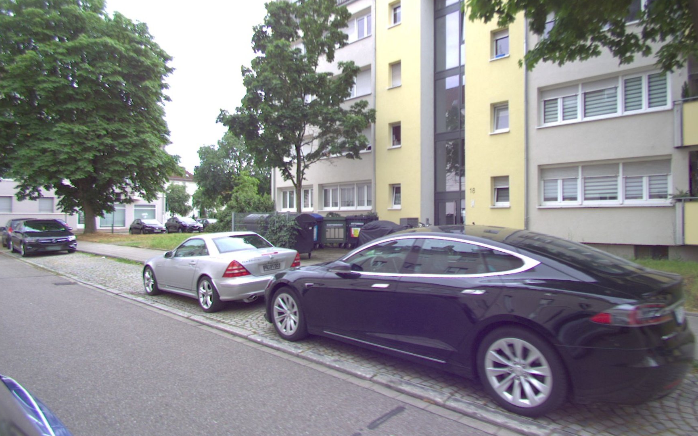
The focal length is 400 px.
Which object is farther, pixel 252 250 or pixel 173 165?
pixel 173 165

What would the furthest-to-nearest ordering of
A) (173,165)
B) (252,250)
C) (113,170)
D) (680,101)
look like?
(173,165)
(113,170)
(680,101)
(252,250)

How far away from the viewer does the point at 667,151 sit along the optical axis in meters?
11.7

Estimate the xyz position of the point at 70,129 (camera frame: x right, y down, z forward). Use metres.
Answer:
(-16.28, -5.07, 23.83)

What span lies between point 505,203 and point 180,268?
11953 mm

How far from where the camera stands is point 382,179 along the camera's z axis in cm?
1877

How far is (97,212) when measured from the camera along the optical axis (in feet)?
94.4

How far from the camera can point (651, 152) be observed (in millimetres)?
11915

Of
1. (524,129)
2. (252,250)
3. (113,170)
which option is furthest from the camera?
(113,170)

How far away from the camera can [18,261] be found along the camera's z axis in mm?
16001

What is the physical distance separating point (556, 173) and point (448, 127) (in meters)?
6.54

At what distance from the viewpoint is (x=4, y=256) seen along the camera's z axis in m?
18.4

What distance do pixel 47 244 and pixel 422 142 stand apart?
1624cm

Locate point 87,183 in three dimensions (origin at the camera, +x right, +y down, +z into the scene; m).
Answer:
(-18.35, -2.36, 28.59)

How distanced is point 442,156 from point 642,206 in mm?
8498

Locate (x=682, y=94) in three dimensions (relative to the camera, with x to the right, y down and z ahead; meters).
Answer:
(9.66, -3.47, 11.39)

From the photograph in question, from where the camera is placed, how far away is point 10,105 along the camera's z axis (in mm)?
26353

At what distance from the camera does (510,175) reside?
1473 centimetres

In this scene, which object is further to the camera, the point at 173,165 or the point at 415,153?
the point at 173,165

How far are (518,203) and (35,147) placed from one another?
31.3 metres

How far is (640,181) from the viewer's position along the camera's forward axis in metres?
12.3

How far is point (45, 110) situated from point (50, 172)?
5.53 m
